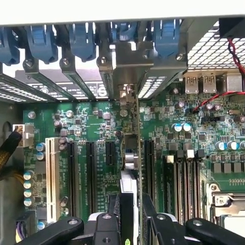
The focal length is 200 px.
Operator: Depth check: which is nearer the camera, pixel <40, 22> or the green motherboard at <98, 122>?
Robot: I'd say pixel <40, 22>.
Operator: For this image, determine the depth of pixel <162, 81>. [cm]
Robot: Estimated at 13.6 cm.
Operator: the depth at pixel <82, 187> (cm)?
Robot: It's 21.3 cm away.
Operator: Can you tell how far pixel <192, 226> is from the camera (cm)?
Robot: Pixel <192, 226> sits about 9.7 cm away.
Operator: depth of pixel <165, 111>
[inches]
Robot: 8.6 in.
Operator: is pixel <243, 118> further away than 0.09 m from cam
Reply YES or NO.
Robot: YES
